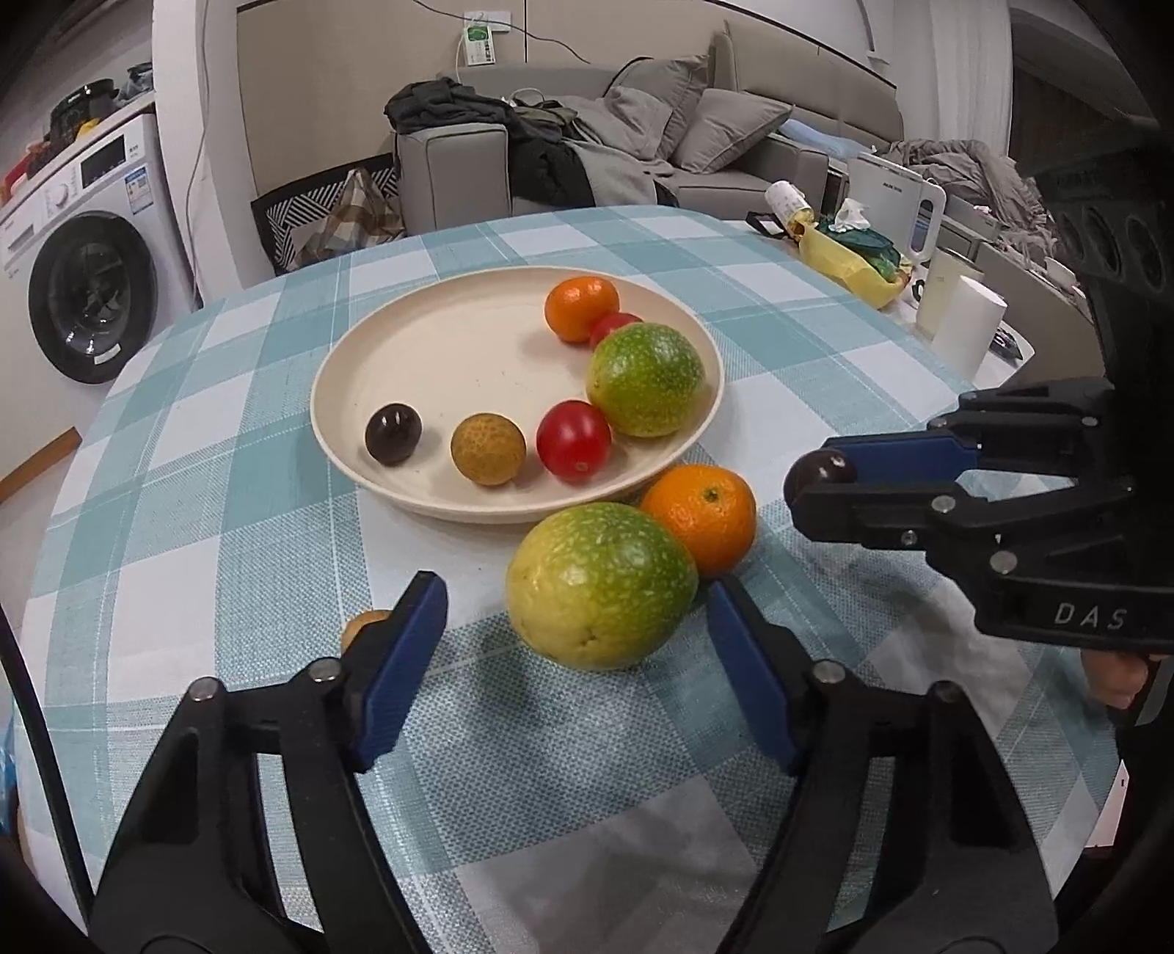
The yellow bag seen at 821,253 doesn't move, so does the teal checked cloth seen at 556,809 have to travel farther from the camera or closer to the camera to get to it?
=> Farther
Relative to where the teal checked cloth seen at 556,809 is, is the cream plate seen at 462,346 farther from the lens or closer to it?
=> Farther
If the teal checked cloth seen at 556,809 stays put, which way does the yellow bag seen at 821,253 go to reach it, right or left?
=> Left
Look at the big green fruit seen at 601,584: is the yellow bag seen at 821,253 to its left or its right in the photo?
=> Right
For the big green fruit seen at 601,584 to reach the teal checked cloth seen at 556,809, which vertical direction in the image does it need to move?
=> Down
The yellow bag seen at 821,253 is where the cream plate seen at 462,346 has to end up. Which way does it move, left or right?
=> Right
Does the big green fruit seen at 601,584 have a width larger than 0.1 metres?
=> Nope
